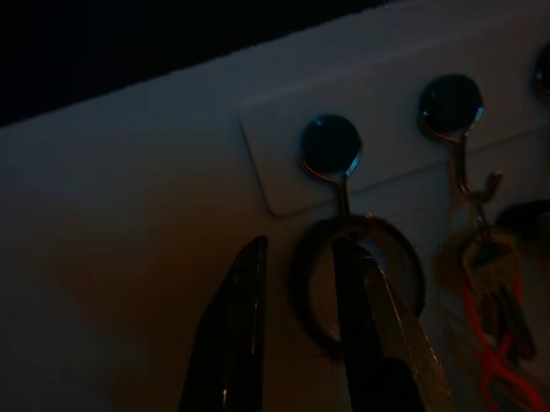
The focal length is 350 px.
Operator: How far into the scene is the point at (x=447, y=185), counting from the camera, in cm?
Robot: Close to 12.7 centimeters.
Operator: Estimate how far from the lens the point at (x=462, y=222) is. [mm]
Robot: It's roughly 130 millimeters from the lens.
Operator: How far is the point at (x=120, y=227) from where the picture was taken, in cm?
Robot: Estimated at 11.4 centimeters.
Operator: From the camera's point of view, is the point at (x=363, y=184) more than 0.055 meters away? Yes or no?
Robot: Yes.
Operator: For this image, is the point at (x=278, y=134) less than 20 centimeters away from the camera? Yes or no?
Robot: Yes.
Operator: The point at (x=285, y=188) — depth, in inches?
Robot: 4.7 inches from the camera.
